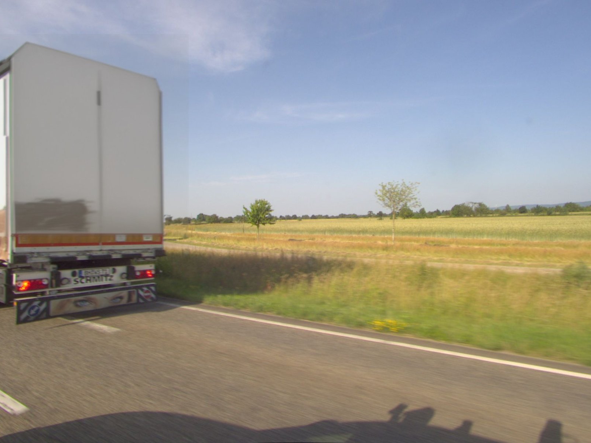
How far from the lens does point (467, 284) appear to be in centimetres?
833

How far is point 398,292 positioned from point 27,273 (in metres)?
7.44

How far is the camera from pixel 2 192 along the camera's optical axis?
5.45 m

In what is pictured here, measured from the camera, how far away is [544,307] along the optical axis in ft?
23.0

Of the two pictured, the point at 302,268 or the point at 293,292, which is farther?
the point at 302,268

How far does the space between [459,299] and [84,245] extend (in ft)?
23.4

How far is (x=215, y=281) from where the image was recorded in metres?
10.8

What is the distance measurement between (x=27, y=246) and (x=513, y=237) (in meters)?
39.3

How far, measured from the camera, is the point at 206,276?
11.0 metres

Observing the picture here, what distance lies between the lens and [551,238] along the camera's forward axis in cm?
3299

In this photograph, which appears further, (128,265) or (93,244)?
(128,265)

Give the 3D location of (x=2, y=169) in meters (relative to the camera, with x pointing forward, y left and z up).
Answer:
(5.46, 4.37, 0.74)

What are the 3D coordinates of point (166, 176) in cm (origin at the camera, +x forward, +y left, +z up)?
(725, 257, 86)

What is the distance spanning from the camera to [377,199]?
24.2 m

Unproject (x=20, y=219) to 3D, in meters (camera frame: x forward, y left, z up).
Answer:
(5.23, 3.94, 0.03)

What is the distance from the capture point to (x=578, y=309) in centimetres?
664

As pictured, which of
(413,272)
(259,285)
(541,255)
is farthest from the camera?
(541,255)

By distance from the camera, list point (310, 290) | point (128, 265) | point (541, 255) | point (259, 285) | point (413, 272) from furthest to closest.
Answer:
1. point (541, 255)
2. point (413, 272)
3. point (259, 285)
4. point (310, 290)
5. point (128, 265)

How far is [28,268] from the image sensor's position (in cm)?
576

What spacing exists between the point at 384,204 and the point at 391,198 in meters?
0.80

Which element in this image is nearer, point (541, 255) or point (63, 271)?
point (63, 271)

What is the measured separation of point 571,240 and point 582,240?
76cm

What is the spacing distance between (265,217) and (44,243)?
3114 cm
